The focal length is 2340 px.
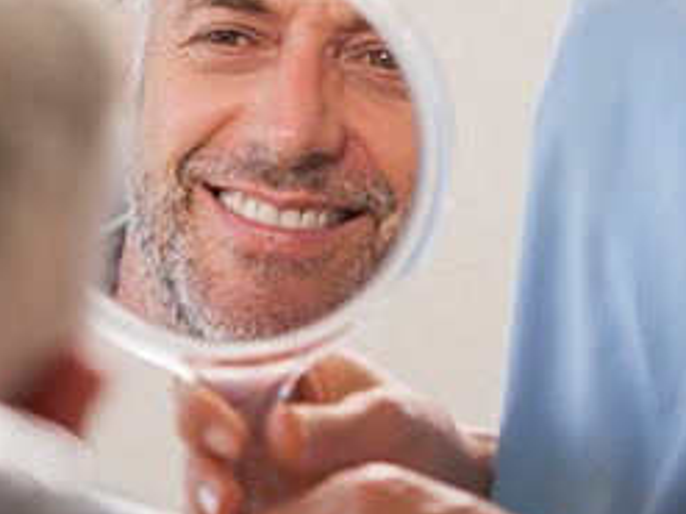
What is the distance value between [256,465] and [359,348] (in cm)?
149

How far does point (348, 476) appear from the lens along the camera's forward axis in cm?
108

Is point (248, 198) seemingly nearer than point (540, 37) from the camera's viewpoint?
Yes

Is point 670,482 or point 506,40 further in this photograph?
point 506,40

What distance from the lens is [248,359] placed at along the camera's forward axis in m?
1.16

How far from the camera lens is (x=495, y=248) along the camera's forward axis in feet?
8.82

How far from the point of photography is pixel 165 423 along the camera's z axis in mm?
2689

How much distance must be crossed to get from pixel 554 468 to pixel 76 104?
0.68m

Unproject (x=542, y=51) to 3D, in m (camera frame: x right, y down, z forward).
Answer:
(0.23, -0.24, 2.72)

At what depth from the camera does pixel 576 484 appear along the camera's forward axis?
1217 mm

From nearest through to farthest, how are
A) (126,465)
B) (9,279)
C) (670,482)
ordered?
1. (9,279)
2. (670,482)
3. (126,465)

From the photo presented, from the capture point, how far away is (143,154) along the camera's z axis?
4.06 feet

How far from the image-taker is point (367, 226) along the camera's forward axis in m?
1.20

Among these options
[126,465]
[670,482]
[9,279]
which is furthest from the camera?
[126,465]

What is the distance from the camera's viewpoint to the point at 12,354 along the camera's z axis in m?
0.62

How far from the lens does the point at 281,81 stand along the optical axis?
1221 mm

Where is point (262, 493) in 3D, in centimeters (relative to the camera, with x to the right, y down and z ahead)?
(-4, 12, 116)

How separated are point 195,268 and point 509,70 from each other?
5.12ft

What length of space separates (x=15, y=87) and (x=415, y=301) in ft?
6.97

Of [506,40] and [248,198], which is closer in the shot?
[248,198]

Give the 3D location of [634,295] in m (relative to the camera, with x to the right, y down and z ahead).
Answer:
(0.14, 0.02, 1.17)

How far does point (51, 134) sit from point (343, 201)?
0.62 m

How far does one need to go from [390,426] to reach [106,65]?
628 millimetres
